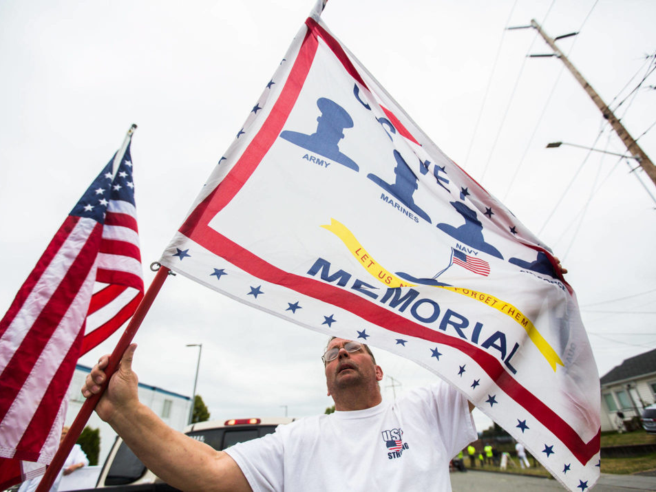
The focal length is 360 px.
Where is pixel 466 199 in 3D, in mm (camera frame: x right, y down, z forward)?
(1230, -418, 3181)

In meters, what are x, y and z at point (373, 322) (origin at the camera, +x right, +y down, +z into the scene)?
(0.29, 0.49, 2.28)

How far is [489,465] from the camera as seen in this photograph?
29272 mm

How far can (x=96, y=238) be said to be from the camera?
4.04 meters

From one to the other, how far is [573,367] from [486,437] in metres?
50.7

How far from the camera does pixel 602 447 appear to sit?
18.1 metres

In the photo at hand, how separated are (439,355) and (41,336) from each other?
3.56 m

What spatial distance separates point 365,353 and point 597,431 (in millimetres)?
1665

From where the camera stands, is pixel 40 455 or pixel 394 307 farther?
pixel 40 455

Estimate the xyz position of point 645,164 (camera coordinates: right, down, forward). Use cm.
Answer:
(703, -180, 794)

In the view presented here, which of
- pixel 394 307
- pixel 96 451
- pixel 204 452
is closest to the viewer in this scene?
pixel 204 452

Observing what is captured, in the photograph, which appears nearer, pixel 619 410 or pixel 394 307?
pixel 394 307

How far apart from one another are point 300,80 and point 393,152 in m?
0.93

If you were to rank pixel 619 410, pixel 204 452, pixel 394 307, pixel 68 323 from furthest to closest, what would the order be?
pixel 619 410, pixel 68 323, pixel 394 307, pixel 204 452

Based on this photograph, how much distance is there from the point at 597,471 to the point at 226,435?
375 cm

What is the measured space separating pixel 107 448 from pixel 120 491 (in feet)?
83.1

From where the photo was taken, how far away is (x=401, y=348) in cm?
226

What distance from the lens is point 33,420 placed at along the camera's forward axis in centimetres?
303

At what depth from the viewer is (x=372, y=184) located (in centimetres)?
272

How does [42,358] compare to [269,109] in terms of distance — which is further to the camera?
[42,358]

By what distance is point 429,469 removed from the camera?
202 cm

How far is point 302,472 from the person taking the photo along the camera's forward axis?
2.06 metres

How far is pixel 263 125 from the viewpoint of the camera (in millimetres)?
2369
